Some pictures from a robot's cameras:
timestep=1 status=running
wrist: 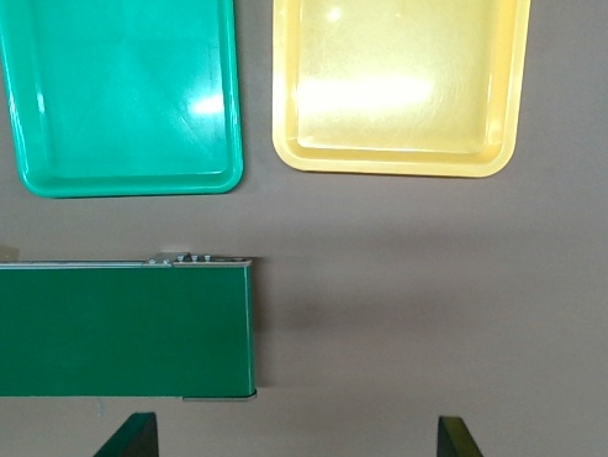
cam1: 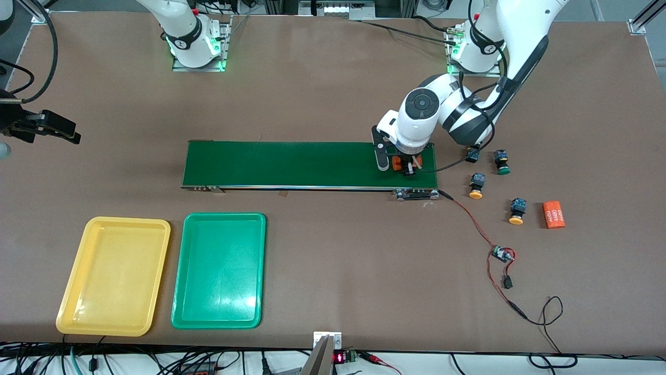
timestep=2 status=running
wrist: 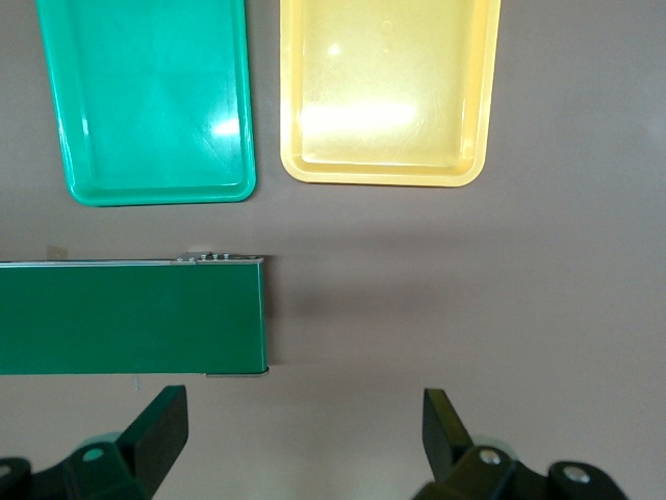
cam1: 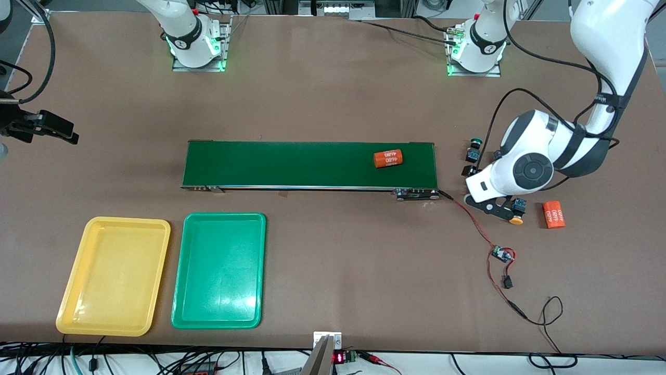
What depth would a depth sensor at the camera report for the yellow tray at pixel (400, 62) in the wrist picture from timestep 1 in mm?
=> 531 mm
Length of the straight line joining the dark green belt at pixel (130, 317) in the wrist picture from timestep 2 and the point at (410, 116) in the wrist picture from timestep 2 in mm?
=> 451 mm
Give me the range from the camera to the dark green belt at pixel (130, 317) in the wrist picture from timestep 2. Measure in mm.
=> 518 mm
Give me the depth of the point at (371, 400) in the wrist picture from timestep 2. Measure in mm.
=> 617 mm
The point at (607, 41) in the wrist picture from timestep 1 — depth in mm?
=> 513 mm
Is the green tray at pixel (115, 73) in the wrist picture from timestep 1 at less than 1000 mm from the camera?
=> yes
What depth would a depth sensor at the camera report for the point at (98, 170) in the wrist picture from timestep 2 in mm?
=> 551 mm
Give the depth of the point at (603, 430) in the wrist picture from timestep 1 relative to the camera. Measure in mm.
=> 579 mm
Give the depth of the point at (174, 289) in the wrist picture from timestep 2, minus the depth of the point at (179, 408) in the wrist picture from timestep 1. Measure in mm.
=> -101 mm
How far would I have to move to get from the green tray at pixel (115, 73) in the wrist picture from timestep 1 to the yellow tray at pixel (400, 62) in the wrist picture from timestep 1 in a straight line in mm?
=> 319 mm
